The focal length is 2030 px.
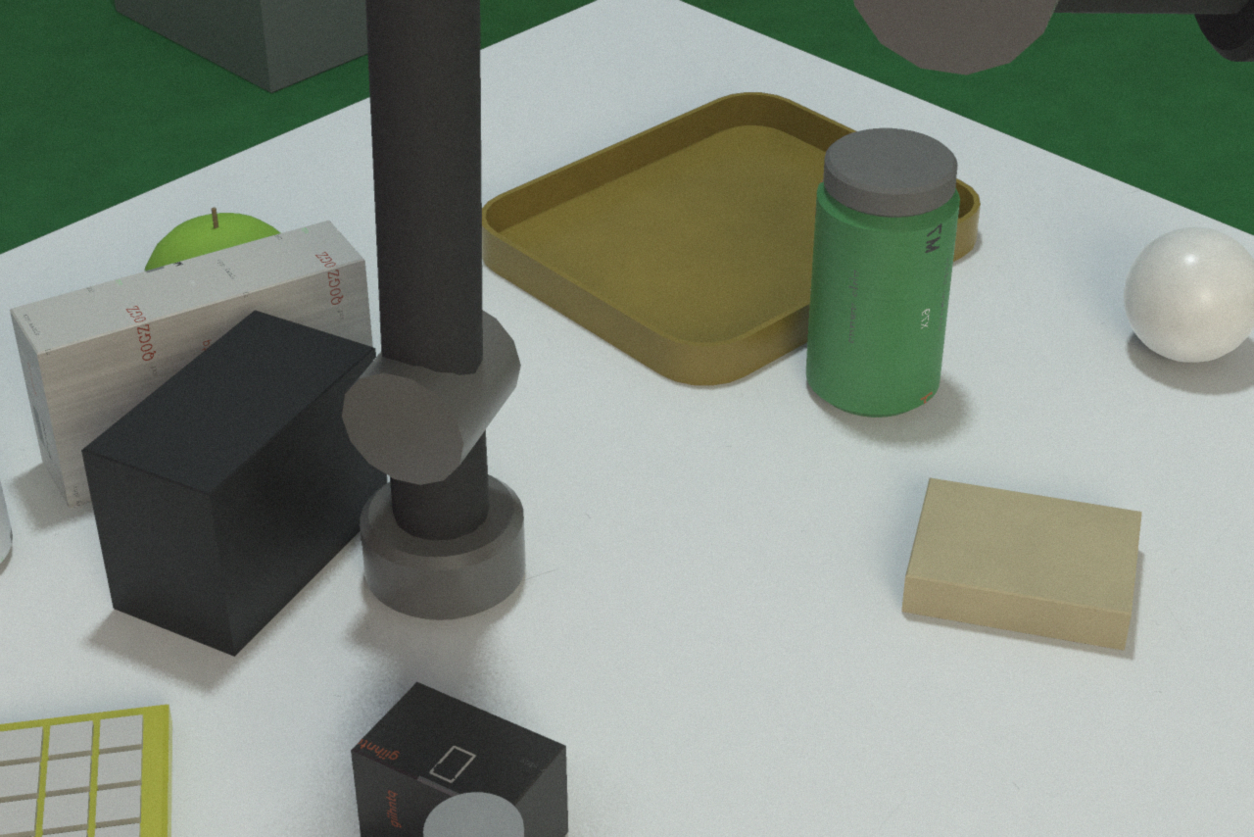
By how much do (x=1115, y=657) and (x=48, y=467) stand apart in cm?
48.6

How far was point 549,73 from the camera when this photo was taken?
4.171 feet

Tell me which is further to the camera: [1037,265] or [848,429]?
[1037,265]

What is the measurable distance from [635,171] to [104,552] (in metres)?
0.44

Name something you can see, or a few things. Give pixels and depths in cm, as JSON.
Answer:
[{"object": "ball", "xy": [1191, 294], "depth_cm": 97.0}, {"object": "box", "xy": [454, 761], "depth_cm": 72.8}]

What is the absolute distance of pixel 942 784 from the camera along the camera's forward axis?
0.78m

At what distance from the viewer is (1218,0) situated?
0.52 metres

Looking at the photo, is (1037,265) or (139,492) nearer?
(139,492)

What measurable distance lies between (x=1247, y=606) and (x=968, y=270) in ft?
0.93

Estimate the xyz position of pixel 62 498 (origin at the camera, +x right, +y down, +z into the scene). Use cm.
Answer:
(-25.8, 3.6, 92.7)

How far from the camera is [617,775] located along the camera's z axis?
787 mm

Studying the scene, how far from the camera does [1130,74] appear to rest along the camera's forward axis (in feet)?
8.94

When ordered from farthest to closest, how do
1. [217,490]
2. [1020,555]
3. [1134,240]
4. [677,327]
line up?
[1134,240], [677,327], [1020,555], [217,490]

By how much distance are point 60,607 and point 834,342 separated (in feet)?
1.21

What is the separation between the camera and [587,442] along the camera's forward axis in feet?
3.15

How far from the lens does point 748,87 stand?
4.120 feet

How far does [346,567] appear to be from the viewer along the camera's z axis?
887 millimetres

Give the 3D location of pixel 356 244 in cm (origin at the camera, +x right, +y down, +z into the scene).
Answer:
(-14.8, -9.5, 110.6)
